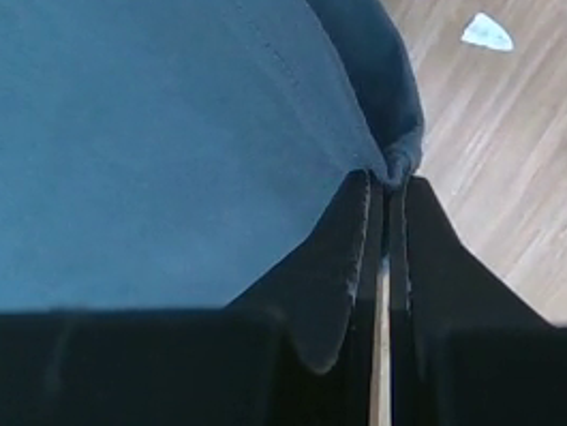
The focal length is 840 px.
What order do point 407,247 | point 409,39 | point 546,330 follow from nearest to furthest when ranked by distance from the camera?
1. point 546,330
2. point 407,247
3. point 409,39

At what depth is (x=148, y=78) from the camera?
0.768 feet

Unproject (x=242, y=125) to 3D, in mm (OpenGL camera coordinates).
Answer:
(-11, 24, -233)

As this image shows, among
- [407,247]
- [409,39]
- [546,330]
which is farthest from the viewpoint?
[409,39]

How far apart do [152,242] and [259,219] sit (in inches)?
1.53

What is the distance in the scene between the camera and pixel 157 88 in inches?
9.28

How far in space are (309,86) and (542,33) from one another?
0.063 metres

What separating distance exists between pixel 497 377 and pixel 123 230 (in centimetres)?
24.3

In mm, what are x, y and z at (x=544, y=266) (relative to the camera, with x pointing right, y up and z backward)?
(81, -17, -256)

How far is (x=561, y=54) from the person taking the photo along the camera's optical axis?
8.43 inches

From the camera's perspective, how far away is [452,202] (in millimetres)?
248

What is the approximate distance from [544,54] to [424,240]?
0.129 m

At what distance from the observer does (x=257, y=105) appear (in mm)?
228

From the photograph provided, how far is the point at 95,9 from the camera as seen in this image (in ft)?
0.743

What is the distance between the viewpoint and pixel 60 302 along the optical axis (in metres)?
0.293

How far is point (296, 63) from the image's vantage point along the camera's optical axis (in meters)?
0.213

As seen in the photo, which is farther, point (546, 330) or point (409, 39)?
point (409, 39)

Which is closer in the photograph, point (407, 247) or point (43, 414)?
point (43, 414)

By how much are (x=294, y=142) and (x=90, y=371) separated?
0.643ft

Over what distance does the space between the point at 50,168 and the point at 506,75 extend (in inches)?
5.44

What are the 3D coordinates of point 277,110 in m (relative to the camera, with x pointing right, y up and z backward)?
(-0.001, 0.028, -0.226)

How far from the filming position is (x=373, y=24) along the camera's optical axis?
0.198 m

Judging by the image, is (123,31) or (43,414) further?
(123,31)
